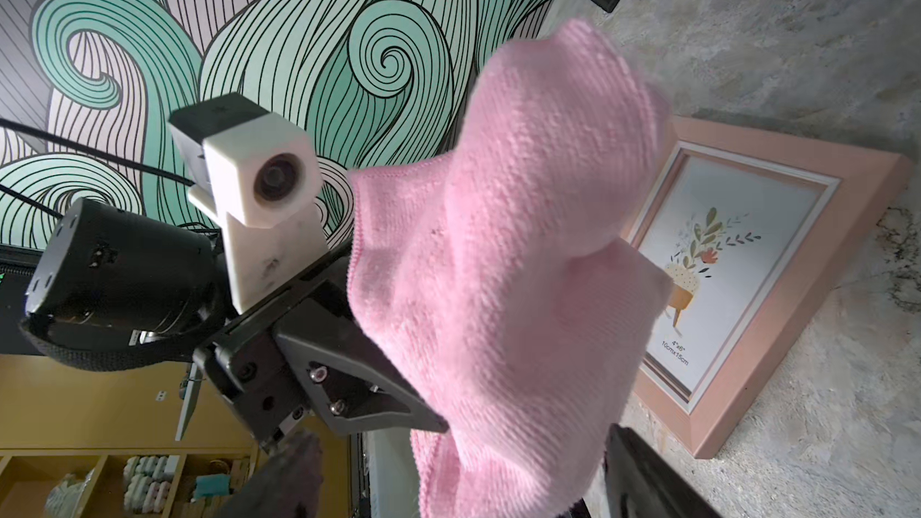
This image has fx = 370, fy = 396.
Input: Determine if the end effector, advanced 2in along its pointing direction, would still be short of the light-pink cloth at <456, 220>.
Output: No.
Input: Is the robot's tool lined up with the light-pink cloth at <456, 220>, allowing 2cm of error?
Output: No.
